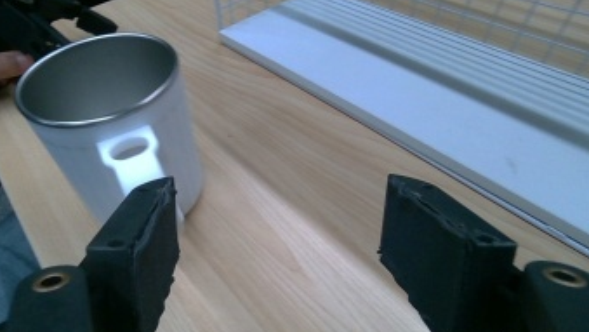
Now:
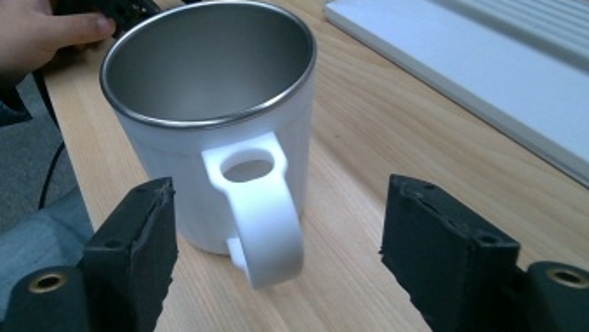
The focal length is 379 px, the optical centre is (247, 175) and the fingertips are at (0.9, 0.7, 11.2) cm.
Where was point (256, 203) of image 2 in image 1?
[136, 172]
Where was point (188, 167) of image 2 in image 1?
[88, 157]
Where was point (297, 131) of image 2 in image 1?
[171, 124]
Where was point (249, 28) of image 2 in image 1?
[135, 54]
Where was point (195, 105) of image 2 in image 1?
[93, 111]
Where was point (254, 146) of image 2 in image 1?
[135, 136]
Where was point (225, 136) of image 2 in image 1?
[112, 129]
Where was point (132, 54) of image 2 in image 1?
[44, 78]
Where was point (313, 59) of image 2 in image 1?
[177, 68]
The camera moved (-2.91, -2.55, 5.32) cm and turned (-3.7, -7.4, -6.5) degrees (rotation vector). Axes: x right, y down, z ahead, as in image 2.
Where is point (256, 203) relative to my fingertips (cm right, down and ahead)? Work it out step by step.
Match in image 1: (136, 172)
Lens distortion: small
With the camera's turn undone = (136, 172) rotated by (3.7, 7.4, 6.5) degrees = (189, 138)
Shift in x = 189 - 256 = -67 px
Pixels from centre = 189 - 247 = -58 px
Depth = (focal length · move right - pixels from centre · move ahead) / shift = (379 · (-2.91) - (-58) · 5.32) / (-67) = (-1102.89 - (-308.56)) / (-67) = -794.33 / (-67) = 11.9 cm
Right of the camera = (x - centre x) · depth / focal length = (256 - 247) · 11.9 / 379 = 0.3 cm
Down from the camera = (y - centre y) · depth / focal length = (203 - 175) · 11.9 / 379 = 0.9 cm
From the fingertips = (right, down, depth) - fingertips = (0.3, 0.9, 11.9) - (0.9, 0.7, 11.2) = (-0.6, 0.2, 0.7) cm
Between the fingers? yes
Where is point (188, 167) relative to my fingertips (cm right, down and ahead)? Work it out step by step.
Match in image 1: (88, 157)
Lens distortion: small
With the camera's turn undone = (88, 157) rotated by (3.7, 7.4, 6.5) degrees = (146, 119)
Shift in y = 119 - 167 = -48 px
Pixels from centre = 119 - 175 = -56 px
Depth = (focal length · move down - pixels from centre · move ahead) / shift = (379 · (-2.55) - (-56) · 5.32) / (-48) = (-966.45 - (-297.92)) / (-48) = -668.53 / (-48) = 13.9 cm
Right of the camera = (x - centre x) · depth / focal length = (188 - 247) · 13.9 / 379 = -2.2 cm
Down from the camera = (y - centre y) · depth / focal length = (167 - 175) · 13.9 / 379 = -0.3 cm
From the fingertips = (right, down, depth) - fingertips = (-2.2, -0.3, 13.9) - (0.9, 0.7, 11.2) = (-3.1, -1.0, 2.7) cm
Between the fingers? no
